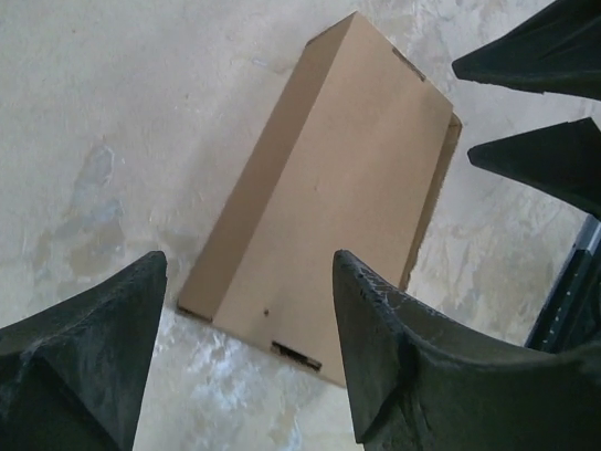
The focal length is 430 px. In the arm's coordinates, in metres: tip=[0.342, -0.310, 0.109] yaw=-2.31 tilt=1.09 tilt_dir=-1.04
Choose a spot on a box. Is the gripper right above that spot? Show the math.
Box: at (345, 171)
Spot straight below the gripper: (173, 264)
Error right in the picture ≈ 0.072 m
Error up in the picture ≈ 0.047 m
Picture right, in the arm's axes = (cos(yaw), sin(yaw)) = (cos(-2.31), sin(-2.31)) = (-0.674, -0.739)
Picture up, in the arm's axes = (-sin(yaw), cos(yaw)) = (0.739, -0.674)
Move = error right × picture right + error up × picture up = 0.072 × (-0.674, -0.739) + 0.047 × (0.739, -0.674) = (-0.014, -0.085) m
New position = tip + move = (0.342, -0.310) + (-0.014, -0.085) = (0.328, -0.395) m
Length of the move = √((-0.014)² + (-0.085)²) = 0.086 m
Lined up (within 0.02 m)? 0.086 ≥ 0.02, so no
